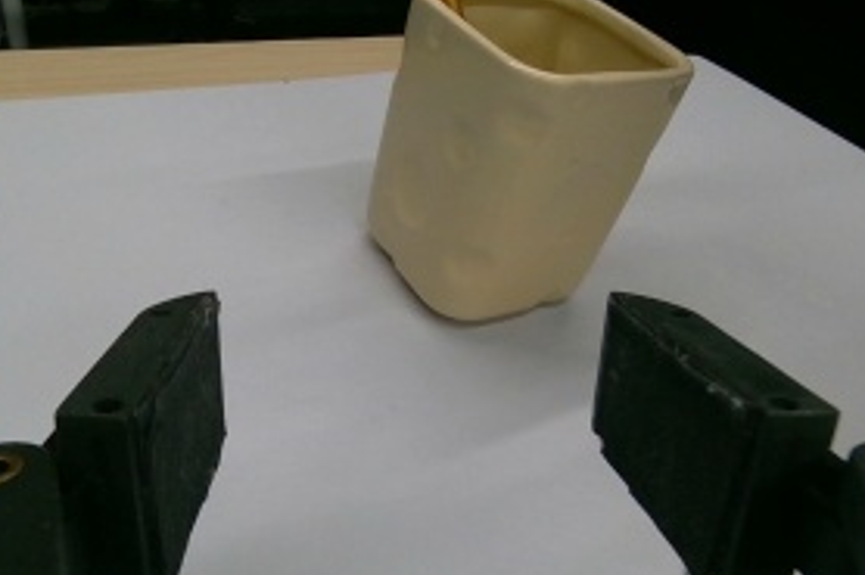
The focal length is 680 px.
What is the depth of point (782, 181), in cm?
43.4
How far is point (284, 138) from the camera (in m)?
0.36
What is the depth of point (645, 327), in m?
0.10
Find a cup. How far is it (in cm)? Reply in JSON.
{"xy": [539, 88], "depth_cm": 20.5}
